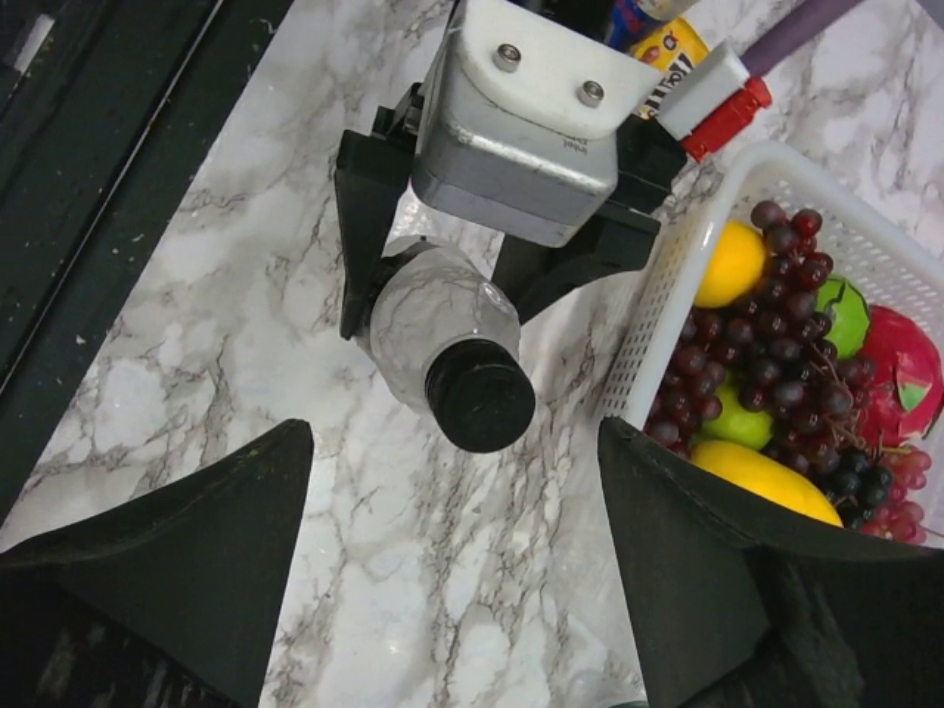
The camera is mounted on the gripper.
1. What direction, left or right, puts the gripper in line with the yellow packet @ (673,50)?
right
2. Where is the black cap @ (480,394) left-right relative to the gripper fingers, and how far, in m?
right: 0.007 m
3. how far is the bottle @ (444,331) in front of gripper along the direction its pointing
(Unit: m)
0.051 m
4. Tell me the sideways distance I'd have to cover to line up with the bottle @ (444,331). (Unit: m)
left: 0.004 m
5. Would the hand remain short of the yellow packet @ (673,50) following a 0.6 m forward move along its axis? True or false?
false
